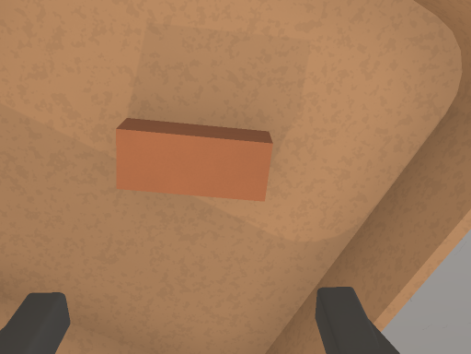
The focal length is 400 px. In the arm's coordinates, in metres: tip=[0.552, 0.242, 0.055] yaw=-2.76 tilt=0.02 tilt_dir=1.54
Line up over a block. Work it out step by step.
Block: pixel (192, 159)
Spot straight below the gripper: (209, 169)
Offset right in the image: about -0.008 m
Offset up in the image: about 0.005 m
Image right, in the arm's axes = (cos(yaw), sin(yaw)) = (cos(-2.76), sin(-2.76)) = (-0.928, -0.372)
Image up, in the arm's axes = (-sin(yaw), cos(yaw)) = (0.372, -0.928)
Move = offset right * image right + offset up * image up = -0.008 * (-0.928, -0.372) + 0.005 * (0.372, -0.928) = (0.009, -0.002) m
Goal = tip + move = (0.552, 0.242) + (0.009, -0.002) = (0.561, 0.240) m
Distance to move = sqrt(0.009^2 + (-0.002)^2) = 0.009 m
Lined up before moving (within 0.02 m)? 0.009 < 0.02, so yes
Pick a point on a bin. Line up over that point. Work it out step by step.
Bin: pixel (228, 263)
Spot straight below the gripper: (209, 169)
Offset right in the image: about 0.008 m
Offset up in the image: about -0.070 m
Image right, in the arm's axes = (cos(yaw), sin(yaw)) = (cos(-2.76), sin(-2.76)) = (-0.928, -0.372)
Image up, in the arm's axes = (-sin(yaw), cos(yaw)) = (0.372, -0.928)
Move = offset right * image right + offset up * image up = 0.008 * (-0.928, -0.372) + (-0.070) * (0.372, -0.928) = (-0.033, 0.062) m
Goal = tip + move = (0.552, 0.242) + (-0.033, 0.062) = (0.519, 0.304) m
Distance to move = sqrt((-0.033)^2 + 0.062^2) = 0.070 m
Lined up before moving (within 0.02 m)? 0.070 >= 0.02, so no
